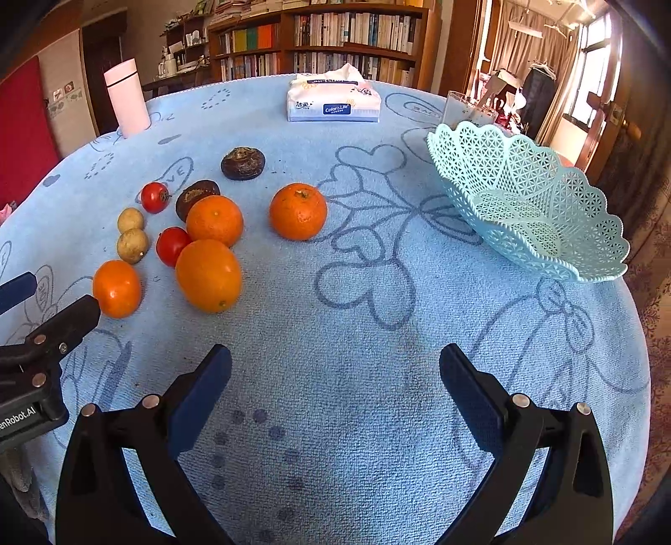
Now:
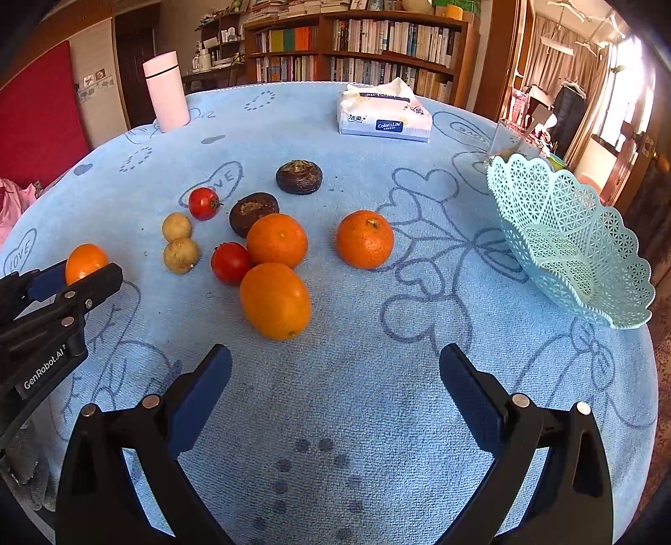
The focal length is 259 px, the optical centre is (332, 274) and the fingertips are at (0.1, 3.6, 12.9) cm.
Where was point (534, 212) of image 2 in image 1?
[489, 178]
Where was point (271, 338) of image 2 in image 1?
[205, 311]
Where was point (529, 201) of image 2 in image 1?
[483, 167]
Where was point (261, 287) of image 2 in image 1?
[191, 263]
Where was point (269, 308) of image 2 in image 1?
[198, 282]
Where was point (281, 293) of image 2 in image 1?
[210, 267]
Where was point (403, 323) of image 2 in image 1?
[338, 289]
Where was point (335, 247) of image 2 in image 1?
[270, 222]
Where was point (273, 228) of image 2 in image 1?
[208, 208]
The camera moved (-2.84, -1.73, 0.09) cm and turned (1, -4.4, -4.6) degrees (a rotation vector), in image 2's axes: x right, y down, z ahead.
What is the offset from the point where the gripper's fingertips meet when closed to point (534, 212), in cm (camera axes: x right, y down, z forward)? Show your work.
In image 1: (489, 178)
Lens distortion: noticeable, but triangulation still works here
With the camera's turn undone = (489, 178) rotated by (-1, 4.4, 4.6) degrees = (524, 192)
Parallax in y = 192 - 212 = -20 px
Pixels from centre = 192 - 274 = -82 px
Depth = (focal length * move down - pixels from centre * move ahead) / parallax = (259 * (-1.73) - (-82) * 0.09) / (-20) = (-448.07 - (-7.38)) / (-20) = -440.69 / (-20) = 22.0 cm
Right of the camera ≈ 22.9 cm
Down from the camera ≈ -7.1 cm
From the fingertips = (right, down, depth) - fingertips = (22.9, -7.1, 22.0) - (0.1, 3.6, 12.9) = (22.8, -10.7, 9.1) cm
Between the fingers? no
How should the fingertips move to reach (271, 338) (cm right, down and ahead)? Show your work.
In image 1: (205, 311)
Lens distortion: too large to triangulate
Depth by eye ≈ 13.2 cm
Right of the camera ≈ -3.2 cm
Down from the camera ≈ 3.4 cm
From the fingertips = (right, down, depth) - fingertips = (-3.2, 3.4, 13.2) - (0.1, 3.6, 12.9) = (-3.3, -0.2, 0.3) cm
Between the fingers? maybe
